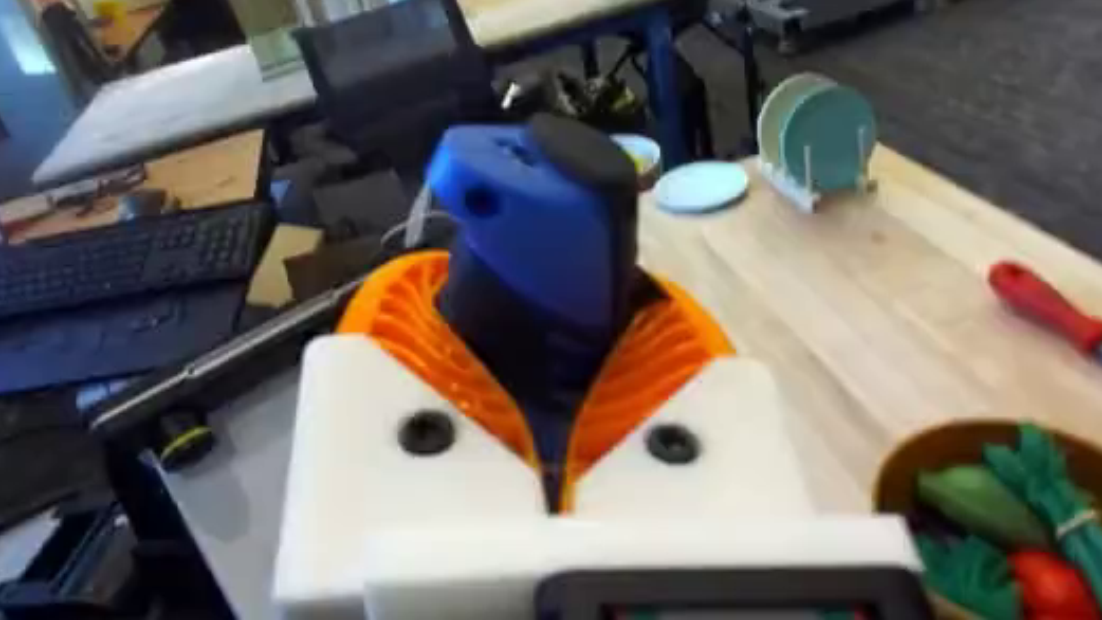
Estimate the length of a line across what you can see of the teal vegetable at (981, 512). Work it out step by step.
Real size ≈ 3.0 cm
Opposite edges: (971, 529), (1001, 483)
Apparent size = √((1001 - 971)² + (529 - 483)²) = 55 px
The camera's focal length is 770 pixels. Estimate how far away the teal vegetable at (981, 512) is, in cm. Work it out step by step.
Distance = focal length · real size / apparent size = 770 · 3.0 / 55 = 42.0 cm
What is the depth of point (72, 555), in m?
0.363
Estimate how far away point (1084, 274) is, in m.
0.675
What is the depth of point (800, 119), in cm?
83.8
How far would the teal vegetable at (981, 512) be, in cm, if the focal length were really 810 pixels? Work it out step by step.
Distance = focal length · real size / apparent size = 810 · 3.0 / 55 = 44.2 cm
